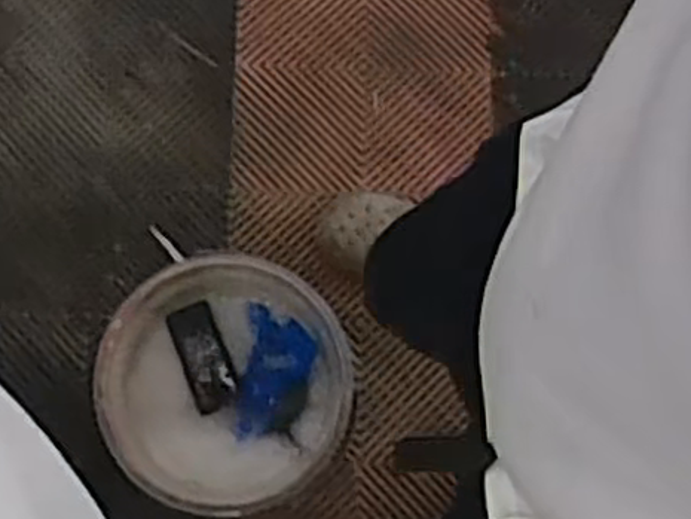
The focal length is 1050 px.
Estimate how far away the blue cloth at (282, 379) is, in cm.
137.9
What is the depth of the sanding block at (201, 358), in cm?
136.9
